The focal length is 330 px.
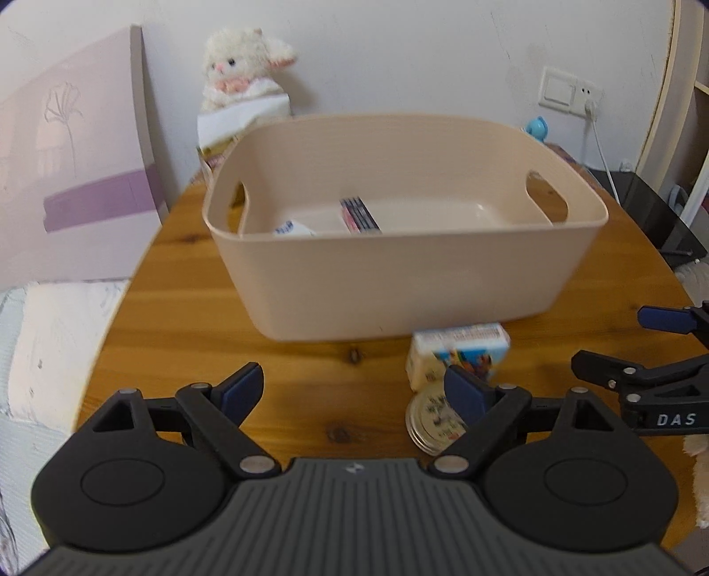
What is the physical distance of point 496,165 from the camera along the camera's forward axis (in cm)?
33.8

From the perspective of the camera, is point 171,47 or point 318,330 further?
point 171,47

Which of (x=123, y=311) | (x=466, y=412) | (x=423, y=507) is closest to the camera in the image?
(x=423, y=507)

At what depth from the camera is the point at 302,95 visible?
0.532m

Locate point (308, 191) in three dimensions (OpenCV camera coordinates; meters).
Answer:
(-0.051, -0.107, 0.353)

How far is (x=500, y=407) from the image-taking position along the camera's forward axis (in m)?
0.083

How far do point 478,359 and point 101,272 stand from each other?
0.826 m

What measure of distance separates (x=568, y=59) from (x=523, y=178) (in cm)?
45.9

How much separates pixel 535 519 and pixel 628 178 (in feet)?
3.248

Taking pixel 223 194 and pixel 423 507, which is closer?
pixel 423 507

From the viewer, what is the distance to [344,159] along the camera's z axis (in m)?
0.333

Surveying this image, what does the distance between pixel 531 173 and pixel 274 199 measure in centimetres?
27.9

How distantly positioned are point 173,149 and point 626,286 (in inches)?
32.02

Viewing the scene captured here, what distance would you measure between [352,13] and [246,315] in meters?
0.520

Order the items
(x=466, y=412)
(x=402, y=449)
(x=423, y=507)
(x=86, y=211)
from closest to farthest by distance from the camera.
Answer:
(x=423, y=507), (x=466, y=412), (x=402, y=449), (x=86, y=211)

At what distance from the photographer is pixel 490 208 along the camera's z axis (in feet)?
1.220

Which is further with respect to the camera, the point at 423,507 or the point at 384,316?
the point at 384,316

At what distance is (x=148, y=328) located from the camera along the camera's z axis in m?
0.270

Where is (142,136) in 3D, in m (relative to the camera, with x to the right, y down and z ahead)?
(-0.395, -0.283, 0.476)

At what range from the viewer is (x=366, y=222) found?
32.7 cm

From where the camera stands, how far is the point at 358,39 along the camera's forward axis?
458mm

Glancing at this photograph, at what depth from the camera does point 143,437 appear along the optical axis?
0.060 m

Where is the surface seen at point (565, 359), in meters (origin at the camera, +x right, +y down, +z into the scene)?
(0.185, 0.062, 0.245)
